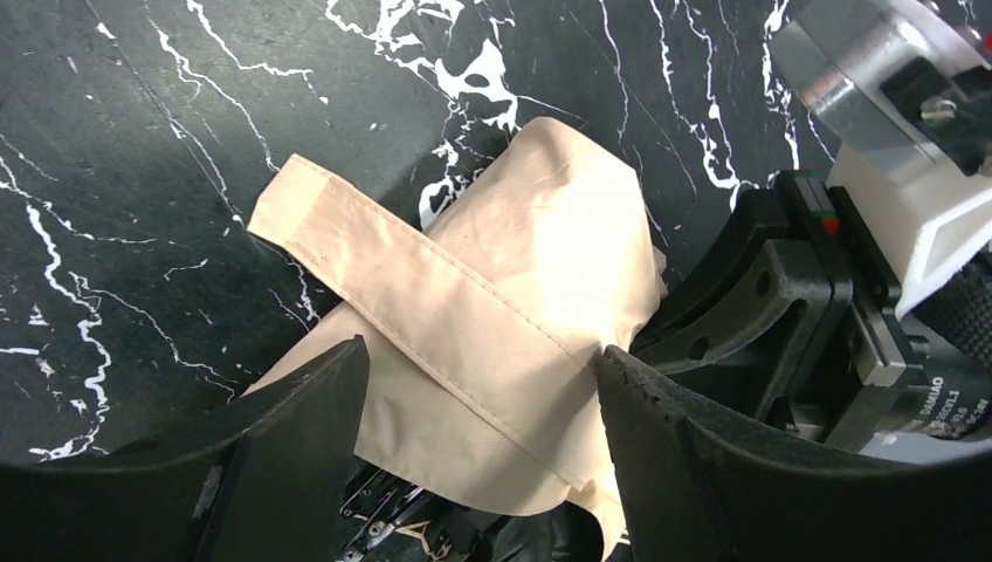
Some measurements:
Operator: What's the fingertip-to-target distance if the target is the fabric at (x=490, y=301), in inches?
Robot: 0.7
